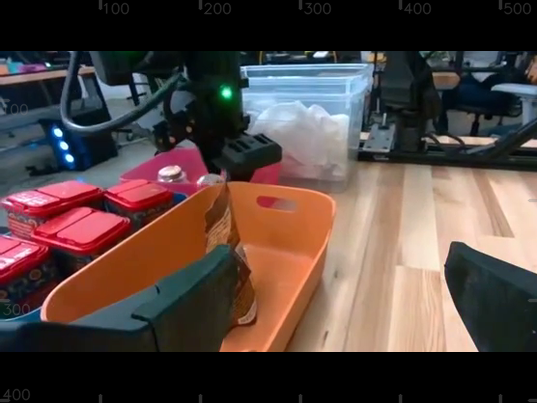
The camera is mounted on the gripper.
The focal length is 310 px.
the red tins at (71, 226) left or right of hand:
Left
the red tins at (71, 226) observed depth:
26.6 centimeters
